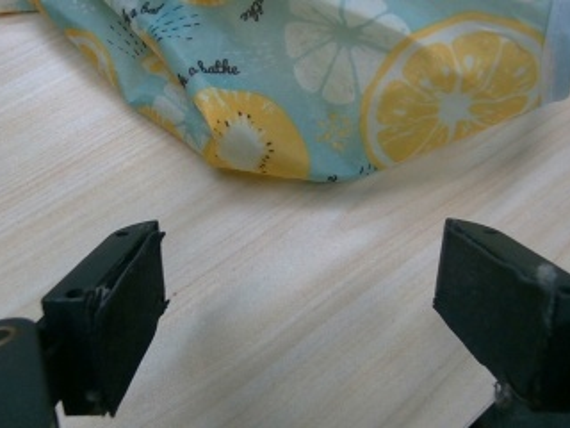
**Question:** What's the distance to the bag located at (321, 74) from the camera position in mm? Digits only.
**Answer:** 128

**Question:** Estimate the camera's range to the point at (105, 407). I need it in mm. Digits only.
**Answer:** 65

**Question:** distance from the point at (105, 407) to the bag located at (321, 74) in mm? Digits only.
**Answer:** 110

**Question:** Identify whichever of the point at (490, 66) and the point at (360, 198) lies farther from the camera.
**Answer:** point at (360, 198)

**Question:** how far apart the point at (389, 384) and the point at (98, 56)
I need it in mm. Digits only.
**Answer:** 167

